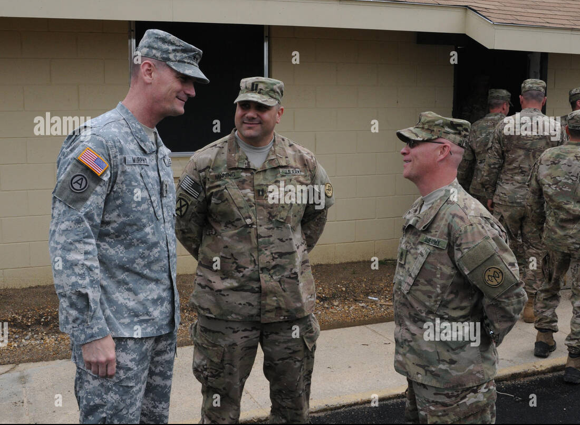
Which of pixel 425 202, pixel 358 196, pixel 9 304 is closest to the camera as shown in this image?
pixel 425 202

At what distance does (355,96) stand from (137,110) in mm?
5669

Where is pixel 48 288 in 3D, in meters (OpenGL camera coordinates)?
(-2.59, -0.82, -7.14)

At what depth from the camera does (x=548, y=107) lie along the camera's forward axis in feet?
30.9

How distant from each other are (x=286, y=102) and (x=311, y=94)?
0.35 m

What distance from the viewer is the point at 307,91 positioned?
8093 mm

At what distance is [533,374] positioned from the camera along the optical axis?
5.49 m

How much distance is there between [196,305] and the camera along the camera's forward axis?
3.70 meters

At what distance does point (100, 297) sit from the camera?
2.82 meters

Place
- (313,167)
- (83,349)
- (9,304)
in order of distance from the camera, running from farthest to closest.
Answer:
(9,304), (313,167), (83,349)

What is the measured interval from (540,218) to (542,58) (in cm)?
365

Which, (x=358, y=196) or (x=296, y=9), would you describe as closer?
(x=296, y=9)

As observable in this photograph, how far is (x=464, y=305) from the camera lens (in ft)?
10.3

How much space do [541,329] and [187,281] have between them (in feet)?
12.5

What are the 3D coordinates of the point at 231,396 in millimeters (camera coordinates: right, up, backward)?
(-323, -1020, -3674)

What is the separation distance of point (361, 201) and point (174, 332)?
569 centimetres

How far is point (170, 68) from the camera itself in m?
2.96

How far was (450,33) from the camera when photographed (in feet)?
28.0

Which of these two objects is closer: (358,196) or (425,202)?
(425,202)

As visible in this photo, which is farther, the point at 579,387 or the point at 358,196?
the point at 358,196

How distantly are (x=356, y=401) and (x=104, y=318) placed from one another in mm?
2636

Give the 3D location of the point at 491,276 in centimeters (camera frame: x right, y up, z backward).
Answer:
(92, -29, -302)

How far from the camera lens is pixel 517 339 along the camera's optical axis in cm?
617
